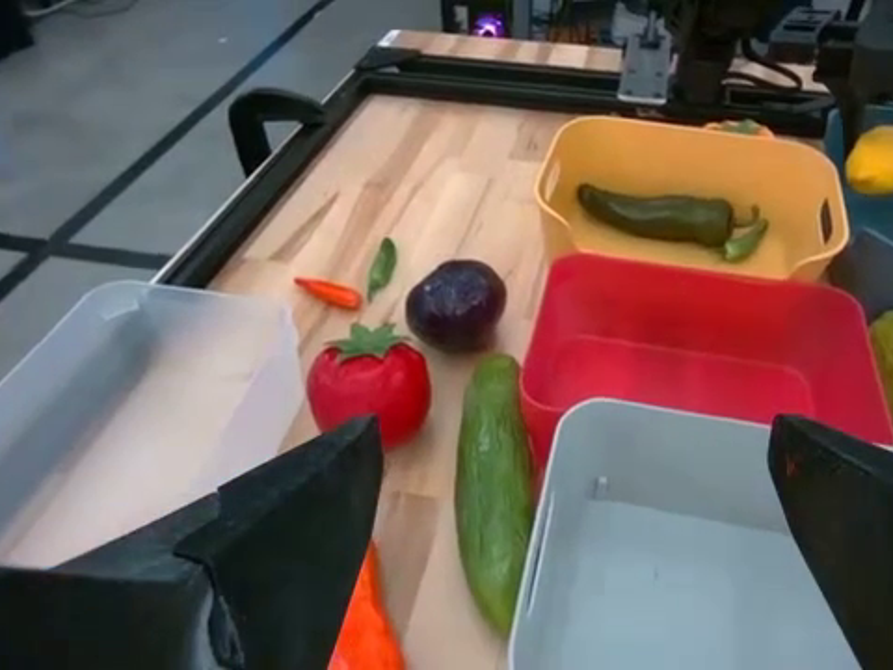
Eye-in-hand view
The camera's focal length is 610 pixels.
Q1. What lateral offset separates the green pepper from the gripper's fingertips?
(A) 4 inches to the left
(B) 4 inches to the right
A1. (B) 4 inches to the right

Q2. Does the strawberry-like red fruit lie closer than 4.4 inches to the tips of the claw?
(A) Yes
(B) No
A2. (B) No

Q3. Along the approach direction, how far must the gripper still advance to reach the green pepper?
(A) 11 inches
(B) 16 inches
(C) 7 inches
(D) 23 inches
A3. (B) 16 inches

